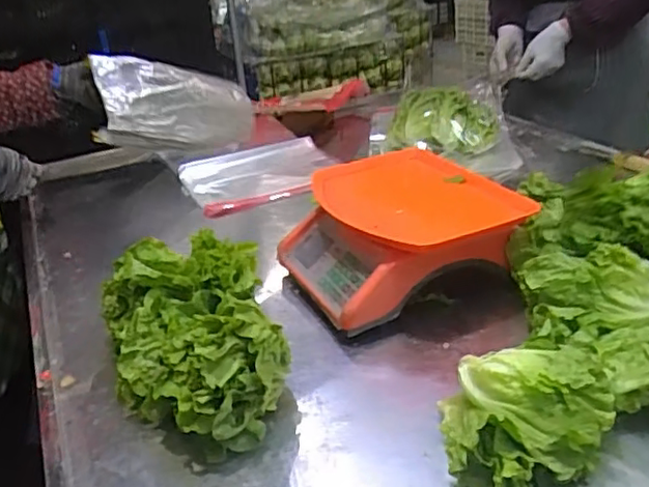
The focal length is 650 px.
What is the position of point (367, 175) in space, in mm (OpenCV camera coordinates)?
(66, -105, 1005)

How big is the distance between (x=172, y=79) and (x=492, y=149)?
684 millimetres

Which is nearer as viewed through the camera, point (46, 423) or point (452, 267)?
point (46, 423)

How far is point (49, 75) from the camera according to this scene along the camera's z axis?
1298 mm

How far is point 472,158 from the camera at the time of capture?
1395mm

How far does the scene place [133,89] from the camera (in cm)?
127.2

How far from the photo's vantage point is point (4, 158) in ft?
3.616

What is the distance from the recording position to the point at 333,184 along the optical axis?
997 mm

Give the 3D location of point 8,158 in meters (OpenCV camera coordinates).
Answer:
(-0.539, -0.146, 1.113)

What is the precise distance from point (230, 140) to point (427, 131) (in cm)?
43.2

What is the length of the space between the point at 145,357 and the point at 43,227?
714mm

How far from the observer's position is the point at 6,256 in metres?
1.266

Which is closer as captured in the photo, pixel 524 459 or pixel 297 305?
pixel 524 459

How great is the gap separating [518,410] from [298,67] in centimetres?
196.6

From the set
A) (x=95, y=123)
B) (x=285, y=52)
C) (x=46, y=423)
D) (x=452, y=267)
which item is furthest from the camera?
(x=285, y=52)

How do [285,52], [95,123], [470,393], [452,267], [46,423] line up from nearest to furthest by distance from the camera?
[470,393] < [46,423] < [452,267] < [95,123] < [285,52]

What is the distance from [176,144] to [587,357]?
3.287ft

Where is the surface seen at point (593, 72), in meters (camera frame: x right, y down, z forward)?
(0.668, -0.426, 1.618)

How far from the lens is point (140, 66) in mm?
1296

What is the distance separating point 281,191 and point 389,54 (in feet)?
4.699

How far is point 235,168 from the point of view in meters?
1.408

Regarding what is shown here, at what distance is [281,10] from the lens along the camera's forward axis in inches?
87.86
